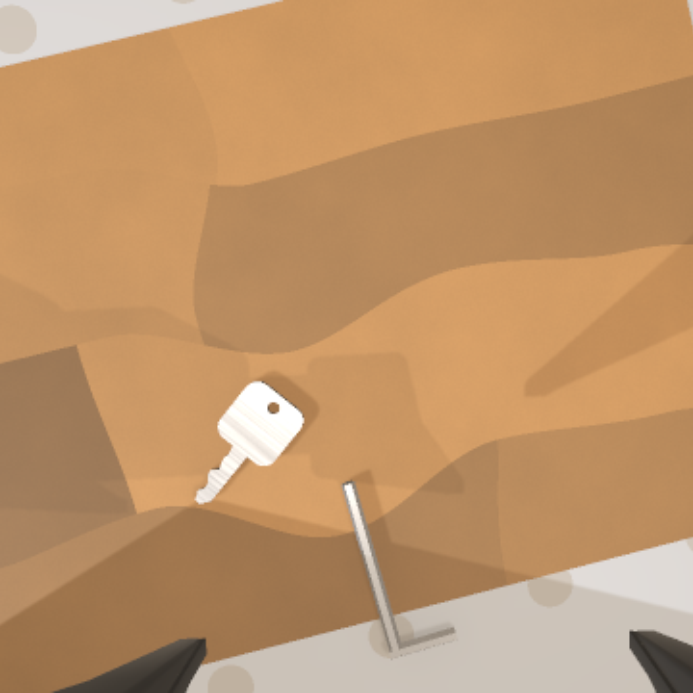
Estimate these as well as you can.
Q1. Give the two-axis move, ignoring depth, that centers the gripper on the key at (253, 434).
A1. 5.2 centimeters to the left / 4.1 centimeters up

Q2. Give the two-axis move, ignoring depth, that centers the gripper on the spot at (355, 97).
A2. 1.9 centimeters to the left / 14.8 centimeters up

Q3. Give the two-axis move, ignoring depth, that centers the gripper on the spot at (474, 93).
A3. 1.9 centimeters to the right / 15.0 centimeters up

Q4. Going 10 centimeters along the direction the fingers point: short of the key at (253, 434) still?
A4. no

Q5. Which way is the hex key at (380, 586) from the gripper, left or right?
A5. left

